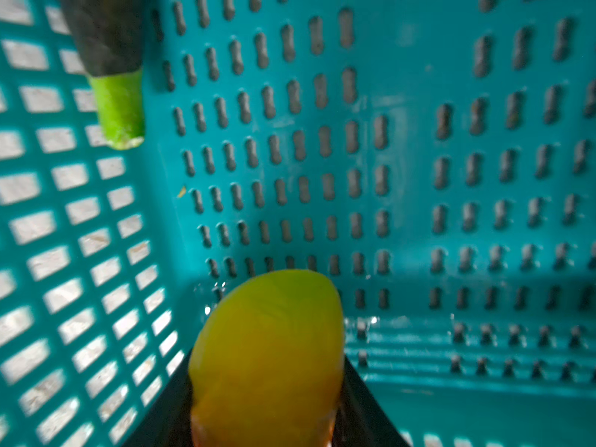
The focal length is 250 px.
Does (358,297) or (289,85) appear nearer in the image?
(289,85)

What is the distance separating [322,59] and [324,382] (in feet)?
0.294

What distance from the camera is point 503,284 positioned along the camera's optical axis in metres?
0.101

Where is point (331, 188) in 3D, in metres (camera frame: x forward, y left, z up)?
(0.095, -0.012, 0.012)

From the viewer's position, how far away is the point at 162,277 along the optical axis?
102 mm

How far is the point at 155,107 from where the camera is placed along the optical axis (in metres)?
0.089

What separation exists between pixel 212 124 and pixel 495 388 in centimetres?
15.1

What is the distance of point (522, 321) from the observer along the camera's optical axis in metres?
0.105

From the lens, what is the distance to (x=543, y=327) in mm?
107

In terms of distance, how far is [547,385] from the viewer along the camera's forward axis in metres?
0.114

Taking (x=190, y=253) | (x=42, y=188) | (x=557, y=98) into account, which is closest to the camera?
(x=42, y=188)

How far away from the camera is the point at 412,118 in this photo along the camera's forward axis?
85mm

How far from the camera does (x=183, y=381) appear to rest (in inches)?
2.79

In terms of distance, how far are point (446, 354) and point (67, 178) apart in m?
0.153

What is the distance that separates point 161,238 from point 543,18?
0.452 ft

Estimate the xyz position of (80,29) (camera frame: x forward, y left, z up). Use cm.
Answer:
(6.0, 6.0, 5.1)

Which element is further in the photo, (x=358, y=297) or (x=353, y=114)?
(x=358, y=297)
